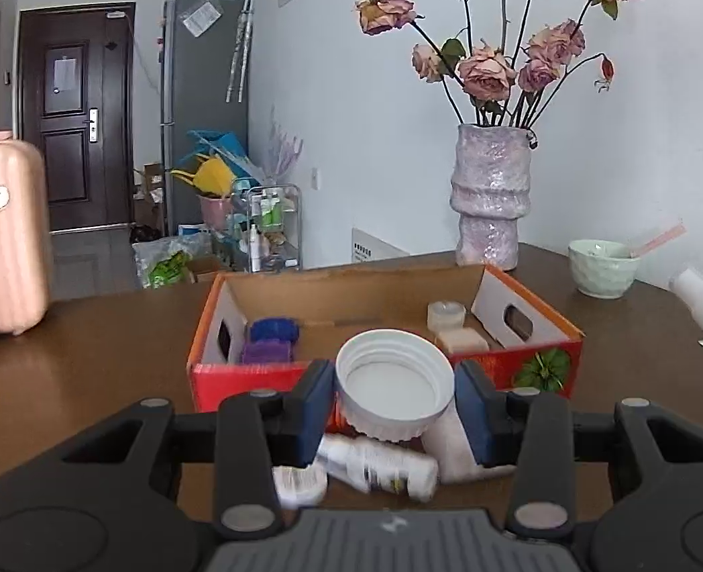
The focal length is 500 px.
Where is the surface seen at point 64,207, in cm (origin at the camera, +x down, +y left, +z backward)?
(-69.1, 278.4, -422.1)

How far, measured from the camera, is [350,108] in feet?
5.745

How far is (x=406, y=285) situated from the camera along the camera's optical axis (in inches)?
23.86

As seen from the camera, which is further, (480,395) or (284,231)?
(284,231)

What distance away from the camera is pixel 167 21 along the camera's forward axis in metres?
2.680

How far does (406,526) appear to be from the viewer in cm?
6.0

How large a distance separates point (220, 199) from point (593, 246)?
89.32 inches

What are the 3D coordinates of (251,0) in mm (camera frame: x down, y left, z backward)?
(-1811, 680, -2811)

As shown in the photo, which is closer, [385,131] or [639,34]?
[639,34]

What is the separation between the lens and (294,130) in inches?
91.22

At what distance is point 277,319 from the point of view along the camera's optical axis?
1.877 ft

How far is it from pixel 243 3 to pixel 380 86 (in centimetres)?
191.4

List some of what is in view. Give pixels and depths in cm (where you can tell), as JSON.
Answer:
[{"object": "small white jar", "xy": [299, 484], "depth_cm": 33.3}, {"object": "white bottle", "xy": [376, 466], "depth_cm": 33.2}, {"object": "small round jar", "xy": [447, 315], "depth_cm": 58.0}, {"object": "white screw lid", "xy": [394, 382], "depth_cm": 15.8}, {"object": "red cardboard box", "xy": [265, 376]}]

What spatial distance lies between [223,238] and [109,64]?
274.5cm

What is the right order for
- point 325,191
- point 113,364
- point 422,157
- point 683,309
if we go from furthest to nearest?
point 325,191 → point 422,157 → point 683,309 → point 113,364

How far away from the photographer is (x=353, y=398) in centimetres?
15.3

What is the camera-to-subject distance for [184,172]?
2908 millimetres

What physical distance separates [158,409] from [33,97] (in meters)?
5.021
